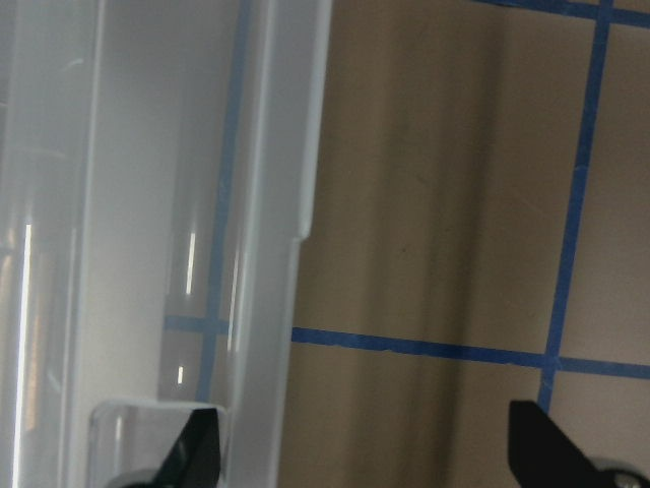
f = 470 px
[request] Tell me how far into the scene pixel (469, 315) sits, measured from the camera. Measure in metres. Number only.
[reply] 0.328
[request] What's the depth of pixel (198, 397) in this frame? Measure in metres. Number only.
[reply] 0.322
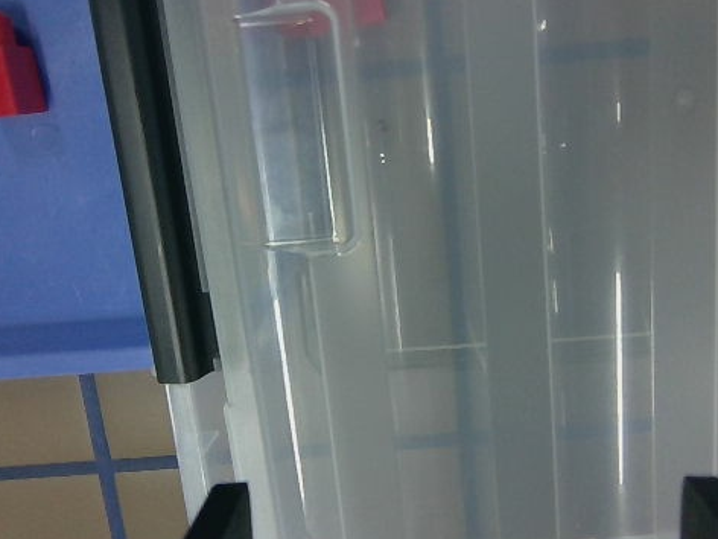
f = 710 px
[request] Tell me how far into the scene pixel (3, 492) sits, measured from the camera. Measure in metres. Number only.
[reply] 0.494
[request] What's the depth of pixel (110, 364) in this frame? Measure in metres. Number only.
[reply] 0.431
